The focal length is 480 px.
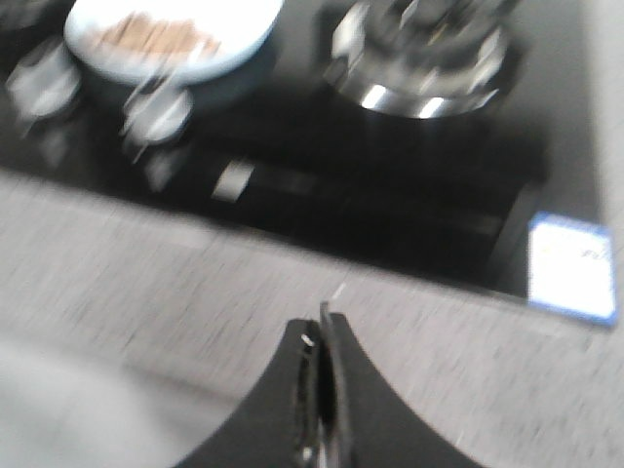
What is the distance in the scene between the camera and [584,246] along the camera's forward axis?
29.6 cm

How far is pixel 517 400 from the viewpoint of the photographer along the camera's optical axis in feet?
0.801

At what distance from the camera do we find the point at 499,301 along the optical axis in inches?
11.03

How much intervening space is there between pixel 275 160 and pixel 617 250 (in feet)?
0.755

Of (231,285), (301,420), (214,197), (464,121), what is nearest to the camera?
(301,420)

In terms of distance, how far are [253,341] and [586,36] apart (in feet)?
1.372

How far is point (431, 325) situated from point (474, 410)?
49 millimetres

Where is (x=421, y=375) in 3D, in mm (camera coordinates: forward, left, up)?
(252, -59, -80)

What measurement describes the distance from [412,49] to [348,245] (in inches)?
7.20

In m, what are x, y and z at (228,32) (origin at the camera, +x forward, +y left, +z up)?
(0.442, 0.074, 0.174)

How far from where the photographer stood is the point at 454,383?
249 millimetres

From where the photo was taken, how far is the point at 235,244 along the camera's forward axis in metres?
0.306

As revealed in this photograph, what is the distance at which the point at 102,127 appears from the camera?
37.0 cm

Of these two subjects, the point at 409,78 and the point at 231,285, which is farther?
the point at 409,78

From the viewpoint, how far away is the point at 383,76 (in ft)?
1.286

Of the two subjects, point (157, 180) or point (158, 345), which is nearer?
point (158, 345)

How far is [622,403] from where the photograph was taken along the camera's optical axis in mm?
243
